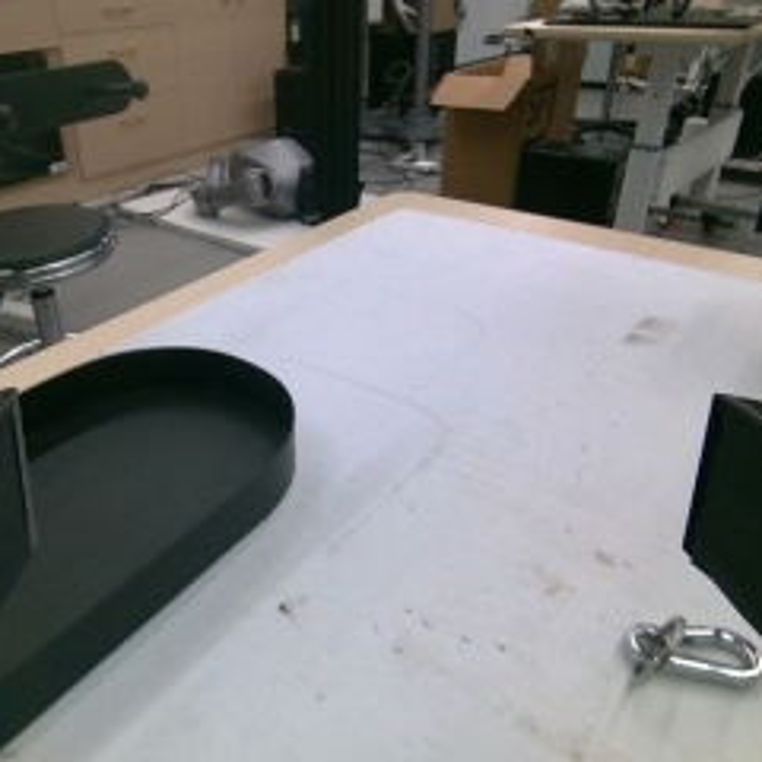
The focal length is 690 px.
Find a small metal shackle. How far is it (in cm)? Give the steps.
Pixel: (693, 649)
Endpoints: (626, 642), (761, 656)
Size in pixels = √((761 − 626)² + (656 − 642)²) = 136 px
Actual size ≈ 5.0 cm
Distance from the camera = focal length × actual size ÷ size in pixels = 690 × 5.0 ÷ 136 = 25.4 cm
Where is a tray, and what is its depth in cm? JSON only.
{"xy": [157, 461], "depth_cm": 37.7}
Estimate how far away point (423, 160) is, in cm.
332.8
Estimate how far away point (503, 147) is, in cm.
227.9
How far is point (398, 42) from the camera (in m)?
3.553
